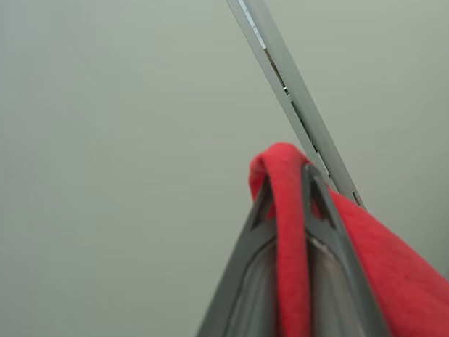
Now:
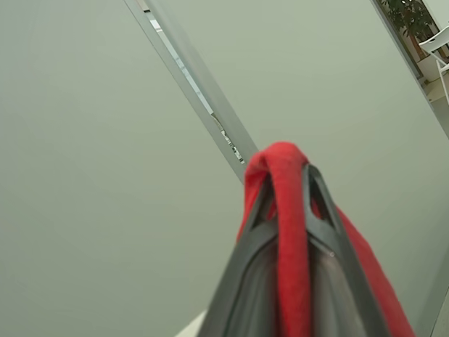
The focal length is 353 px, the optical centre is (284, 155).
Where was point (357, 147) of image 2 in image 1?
[406, 96]
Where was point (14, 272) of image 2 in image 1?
[69, 176]
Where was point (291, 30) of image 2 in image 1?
out of view
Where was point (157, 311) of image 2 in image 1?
[199, 231]
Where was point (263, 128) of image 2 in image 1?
[312, 65]
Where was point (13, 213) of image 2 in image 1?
[69, 121]
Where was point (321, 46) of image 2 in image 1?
out of view
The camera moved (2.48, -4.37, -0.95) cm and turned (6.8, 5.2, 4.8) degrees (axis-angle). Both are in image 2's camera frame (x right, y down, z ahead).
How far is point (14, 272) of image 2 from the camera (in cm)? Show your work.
Match in image 1: (69, 176)
Lens distortion: too large to triangulate
Depth by eye: about 43.9 cm
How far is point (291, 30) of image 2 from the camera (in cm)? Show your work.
Match in image 1: out of view, so can't triangulate
Depth by eye: about 103.3 cm
